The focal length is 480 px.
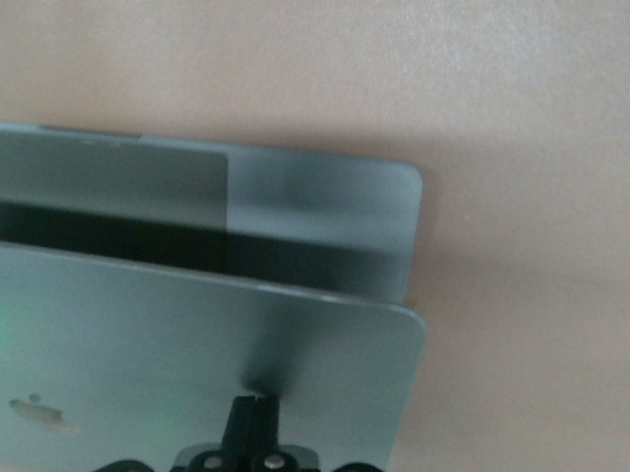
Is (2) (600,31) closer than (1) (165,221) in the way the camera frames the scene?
Yes

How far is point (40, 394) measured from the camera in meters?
0.176

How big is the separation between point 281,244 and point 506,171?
0.100 meters

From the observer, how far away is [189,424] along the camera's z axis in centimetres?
17.1

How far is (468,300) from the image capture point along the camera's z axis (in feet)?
0.723

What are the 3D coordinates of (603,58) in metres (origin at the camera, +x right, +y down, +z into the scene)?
(0.109, -0.067, 0.188)

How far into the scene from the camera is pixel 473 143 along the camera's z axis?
0.202 m

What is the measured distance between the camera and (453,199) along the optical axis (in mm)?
209

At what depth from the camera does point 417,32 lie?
0.636 feet

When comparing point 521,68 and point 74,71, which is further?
point 74,71

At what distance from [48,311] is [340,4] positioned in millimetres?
160

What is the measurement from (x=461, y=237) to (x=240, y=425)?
127 millimetres

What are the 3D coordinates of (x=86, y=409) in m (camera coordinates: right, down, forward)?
(-0.088, 0.067, 0.176)

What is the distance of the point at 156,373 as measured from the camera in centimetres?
16.1

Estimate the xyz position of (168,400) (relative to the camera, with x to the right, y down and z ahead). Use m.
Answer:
(-0.052, 0.059, 0.166)

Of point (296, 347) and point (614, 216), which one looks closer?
point (296, 347)

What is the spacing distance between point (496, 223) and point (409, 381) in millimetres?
93

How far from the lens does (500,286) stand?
217mm

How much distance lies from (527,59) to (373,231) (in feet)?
0.294

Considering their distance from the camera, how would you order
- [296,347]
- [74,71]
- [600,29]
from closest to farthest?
[296,347] < [600,29] < [74,71]

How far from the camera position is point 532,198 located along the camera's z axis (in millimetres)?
205

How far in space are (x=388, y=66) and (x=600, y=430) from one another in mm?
195

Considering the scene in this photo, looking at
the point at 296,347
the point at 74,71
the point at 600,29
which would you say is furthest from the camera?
the point at 74,71
